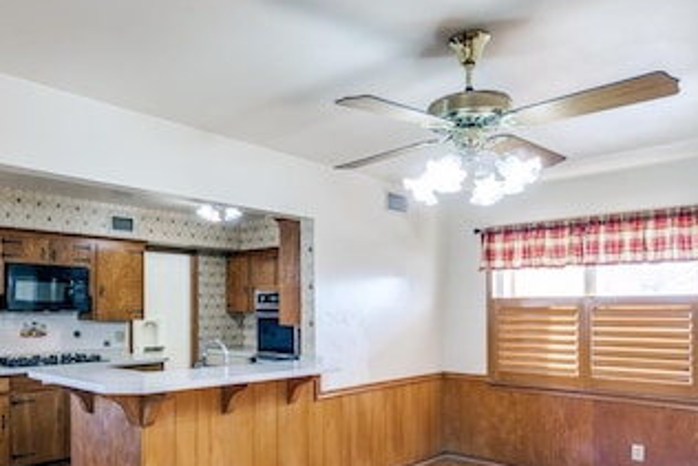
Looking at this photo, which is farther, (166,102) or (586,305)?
(586,305)

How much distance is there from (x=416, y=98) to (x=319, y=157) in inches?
51.4

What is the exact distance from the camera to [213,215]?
5285 mm

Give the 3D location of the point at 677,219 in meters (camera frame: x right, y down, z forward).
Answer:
(2.34, -0.05, 4.86)

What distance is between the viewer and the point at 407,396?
17.4 feet

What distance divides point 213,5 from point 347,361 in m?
3.11

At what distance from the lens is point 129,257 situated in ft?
18.8

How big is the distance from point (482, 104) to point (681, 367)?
11.0 ft

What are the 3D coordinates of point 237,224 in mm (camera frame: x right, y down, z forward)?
(-1320, -89, 6715)

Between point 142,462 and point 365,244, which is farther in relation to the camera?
point 365,244

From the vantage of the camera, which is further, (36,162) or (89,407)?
(89,407)

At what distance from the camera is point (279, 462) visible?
155 inches

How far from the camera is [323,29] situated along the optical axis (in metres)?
2.49

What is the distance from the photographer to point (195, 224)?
6.39 metres

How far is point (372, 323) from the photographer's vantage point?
4984 mm

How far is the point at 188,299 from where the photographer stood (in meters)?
6.42

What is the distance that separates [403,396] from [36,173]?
12.0 ft

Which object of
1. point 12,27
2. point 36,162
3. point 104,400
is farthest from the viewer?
point 104,400

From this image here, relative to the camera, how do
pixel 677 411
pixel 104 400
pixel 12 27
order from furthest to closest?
pixel 677 411 → pixel 104 400 → pixel 12 27

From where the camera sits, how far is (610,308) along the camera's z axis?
5060mm

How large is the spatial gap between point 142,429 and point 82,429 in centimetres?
67

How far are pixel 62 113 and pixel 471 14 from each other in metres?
1.98

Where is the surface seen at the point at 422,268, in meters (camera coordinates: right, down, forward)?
(0.64, 0.35, 5.66)
